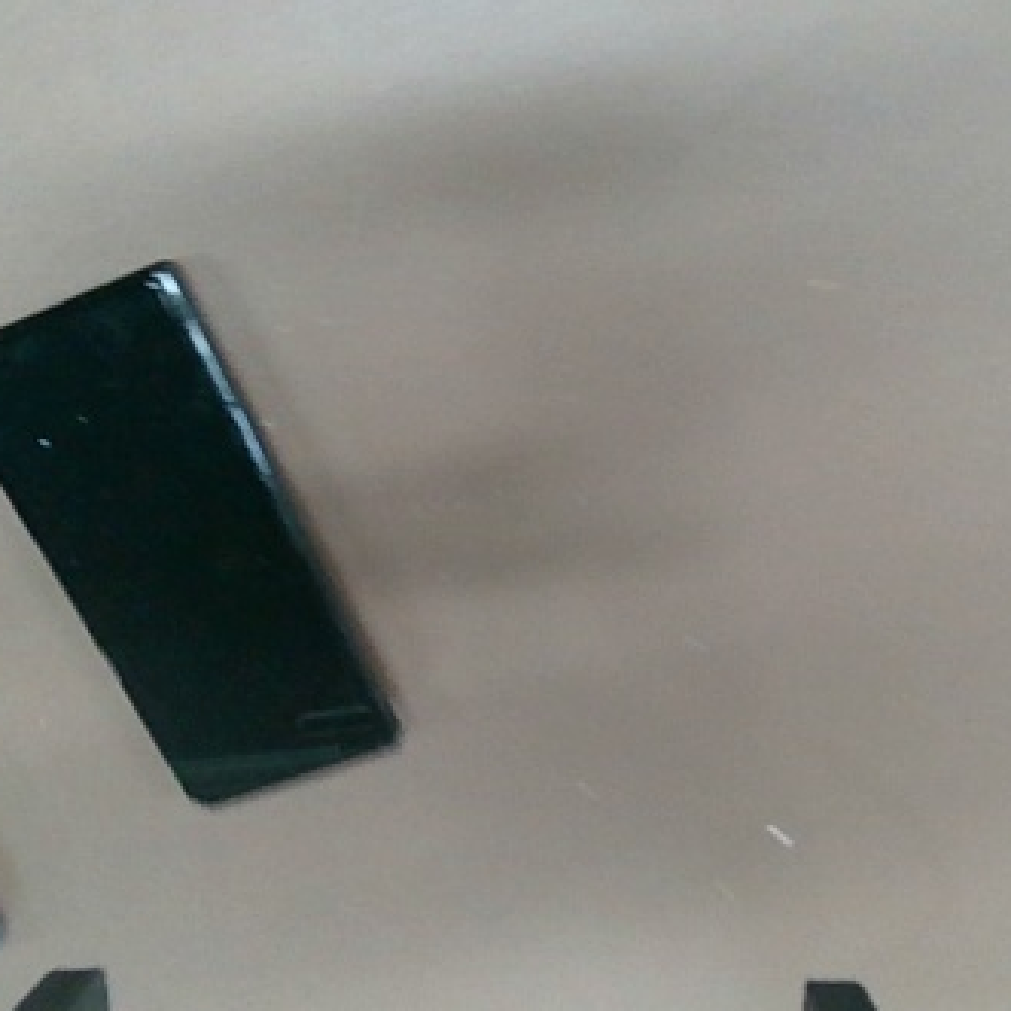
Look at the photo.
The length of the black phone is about 158 mm.
